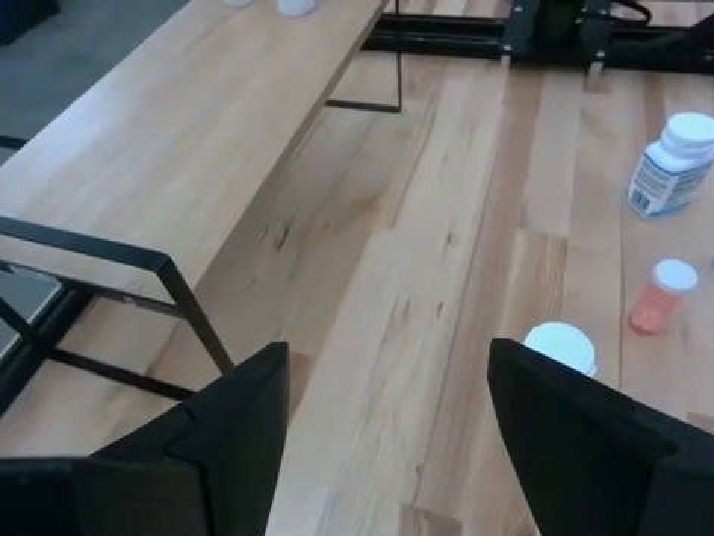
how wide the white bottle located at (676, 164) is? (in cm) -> 5.4 cm
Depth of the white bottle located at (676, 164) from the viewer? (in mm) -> 399 mm
